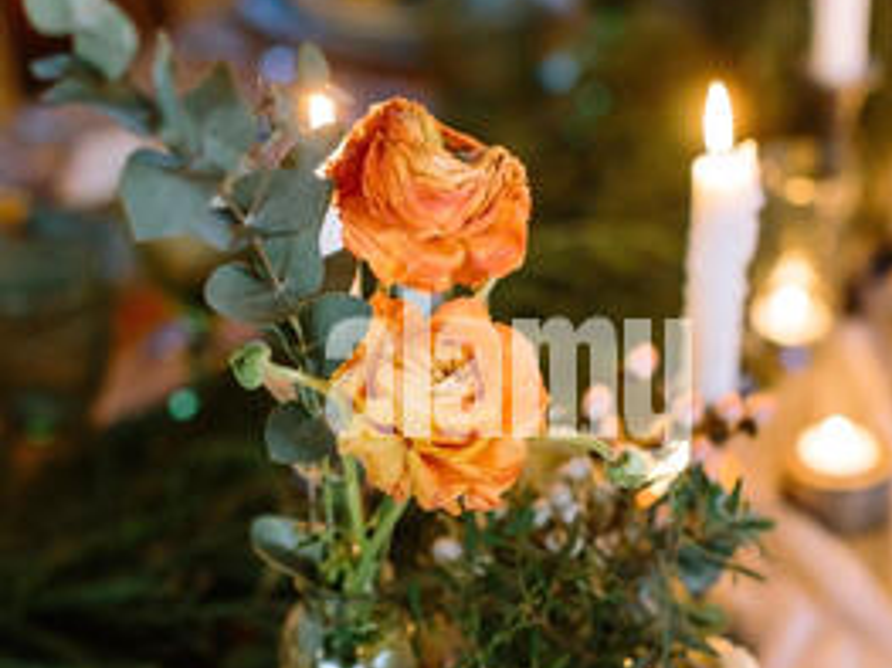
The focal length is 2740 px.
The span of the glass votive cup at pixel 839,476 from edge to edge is 5 centimeters.
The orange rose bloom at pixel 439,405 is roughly 7 centimeters across.
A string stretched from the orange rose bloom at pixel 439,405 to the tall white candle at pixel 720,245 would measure 25 centimeters.
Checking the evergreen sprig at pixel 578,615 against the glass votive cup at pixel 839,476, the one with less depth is the evergreen sprig.
